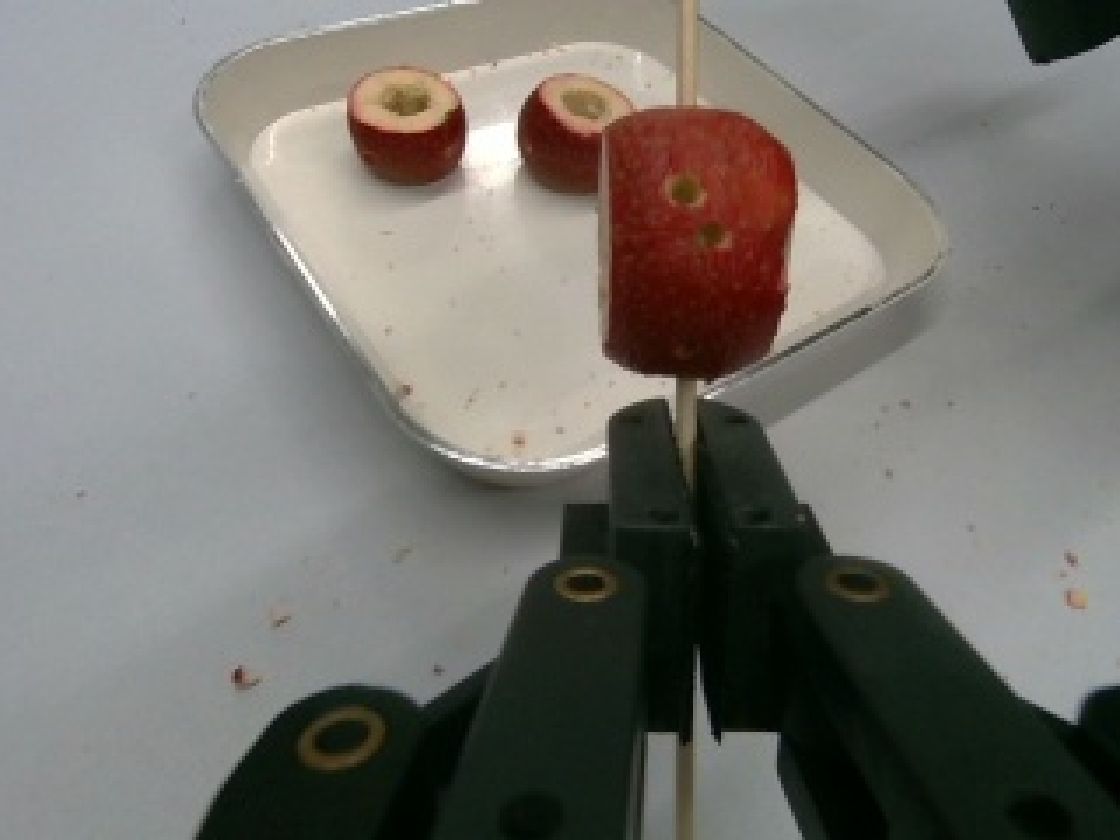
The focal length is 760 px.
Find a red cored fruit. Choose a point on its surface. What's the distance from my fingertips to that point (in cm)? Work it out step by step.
Where the fingertips would meet: at (668, 463), depth ≈ 11.2 cm
Red cored fruit: at (698, 190), depth ≈ 6.7 cm
Ahead = object depth − fingertip depth = 6.7 − 11.2 = -4.5 cm
Right of the fingertips ≈ -0.2 cm
Down from the fingertips ≈ -2.7 cm
Straight-line distance = √(ahead² + right² + down²) = √((-4.5)² + (-0.2)² + (-2.7)²) = 5.3 cm
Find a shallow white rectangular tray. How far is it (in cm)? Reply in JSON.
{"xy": [446, 271], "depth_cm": 17.9}
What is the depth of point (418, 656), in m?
0.129
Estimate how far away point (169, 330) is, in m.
0.162
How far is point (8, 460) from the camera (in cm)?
13.9
